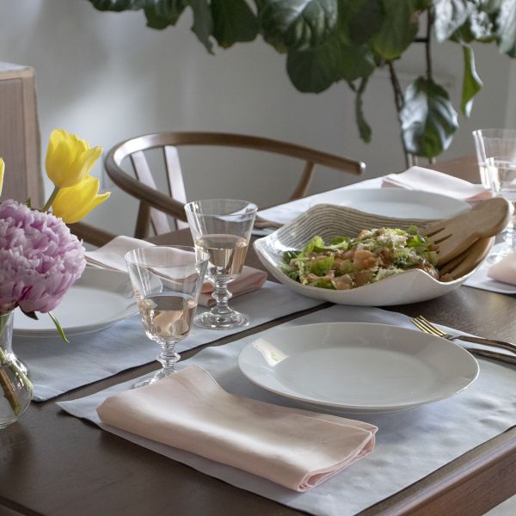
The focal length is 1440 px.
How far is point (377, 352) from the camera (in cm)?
162.4
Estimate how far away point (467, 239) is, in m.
1.879
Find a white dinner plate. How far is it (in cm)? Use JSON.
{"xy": [357, 365], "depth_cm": 159.3}
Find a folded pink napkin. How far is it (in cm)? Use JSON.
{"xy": [239, 430], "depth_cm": 142.2}
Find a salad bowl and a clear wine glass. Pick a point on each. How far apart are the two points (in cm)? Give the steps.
Salad bowl: at (352, 227), depth: about 206.3 cm
Clear wine glass: at (167, 296), depth: about 150.9 cm
Offset in the image plane: about 24.5 cm
Depth offset = 206.3 - 150.9 = 55.4 cm
Distance = sqrt(offset in the image plane^2 + depth offset^2) = sqrt(24.5^2 + 55.4^2) = 60.6 cm
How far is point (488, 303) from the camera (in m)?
1.850
